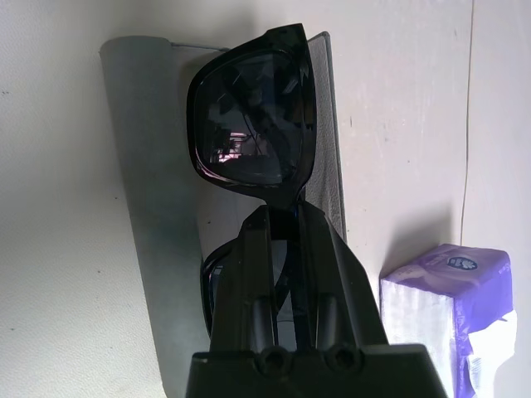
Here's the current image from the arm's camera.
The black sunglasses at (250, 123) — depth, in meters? About 0.120 m.
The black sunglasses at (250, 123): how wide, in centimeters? About 4.8 cm.
